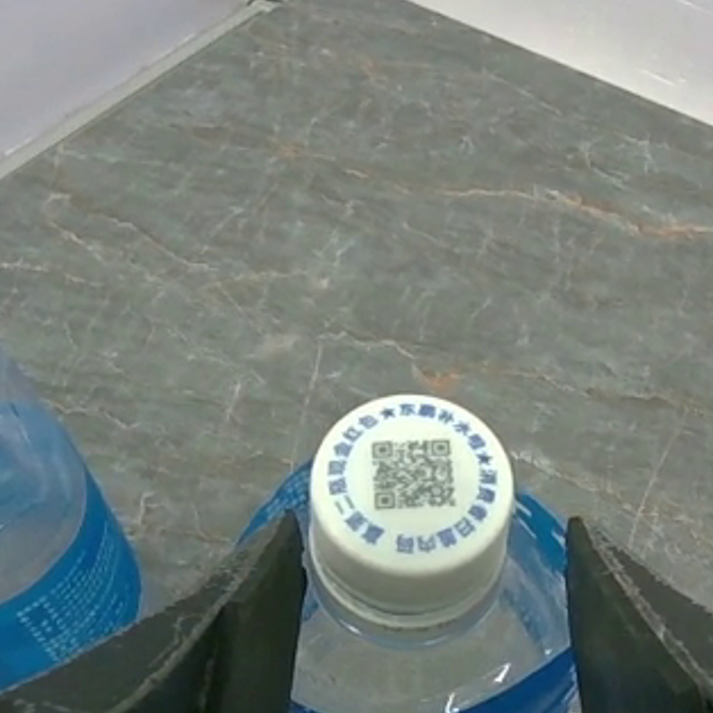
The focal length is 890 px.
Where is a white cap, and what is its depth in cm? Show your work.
Pixel: (412, 487)
Edge pixels: (412, 396), (412, 627)
Span in pixels = 627 - 396 = 231 px
Real span ≈ 3.6 cm
Depth = focal length × real span / span in pixels = 890 × 3.6 / 231 = 13.9 cm
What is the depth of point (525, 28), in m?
0.58
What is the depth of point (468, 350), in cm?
41.5
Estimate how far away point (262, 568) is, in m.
0.12
